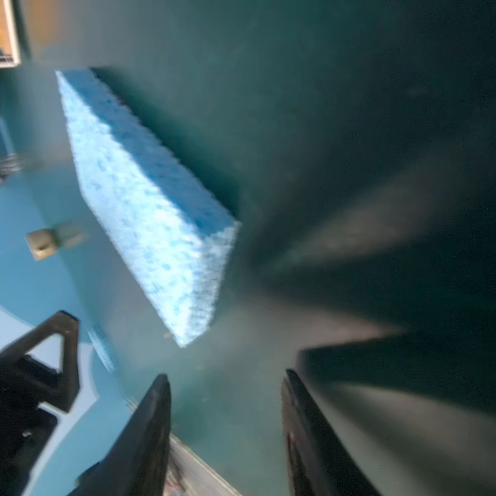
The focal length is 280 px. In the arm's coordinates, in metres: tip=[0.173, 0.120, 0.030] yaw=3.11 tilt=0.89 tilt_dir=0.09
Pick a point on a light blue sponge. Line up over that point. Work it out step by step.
Light blue sponge: at (169, 228)
Spot straight below the gripper: (264, 344)
Gap right in the picture ≈ -0.034 m
Gap up in the picture ≈ 0.040 m
Picture right, in the arm's axes = (cos(yaw), sin(yaw)) = (cos(3.11), sin(3.11)) = (-1.000, 0.032)
Picture up, in the arm's axes = (-sin(yaw), cos(yaw)) = (-0.032, -1.000)
Move = gap right × picture right + gap up × picture up = -0.034 × (-1.000, 0.032) + 0.040 × (-0.032, -1.000) = (0.033, -0.041) m
Goal = tip + move = (0.173, 0.120) + (0.033, -0.041) = (0.206, 0.079) m
Distance to move = √(0.033² + (-0.041)²) = 0.053 m
Lined up before the move (within 0.02 m)? 0.053 ≥ 0.02, so no
